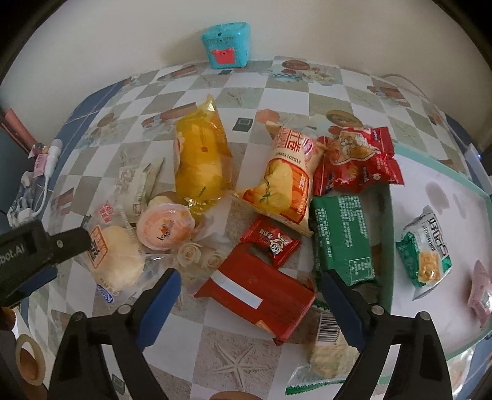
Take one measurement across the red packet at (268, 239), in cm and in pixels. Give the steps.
True span ≈ 3.9 cm
Edges: (250, 226), (290, 255)
Span in the image = √((290 - 250)² + (255 - 226)²) = 49 px
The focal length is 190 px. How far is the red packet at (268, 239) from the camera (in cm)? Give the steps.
Distance = focal length · true span / span in the image = 190 · 3.9 / 49 = 15.1 cm
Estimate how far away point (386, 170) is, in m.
0.12
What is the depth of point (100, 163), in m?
0.21
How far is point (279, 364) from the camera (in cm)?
11.6
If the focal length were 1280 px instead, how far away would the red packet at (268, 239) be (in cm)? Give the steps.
Distance = focal length · true span / span in the image = 1280 · 3.9 / 49 = 101.9 cm
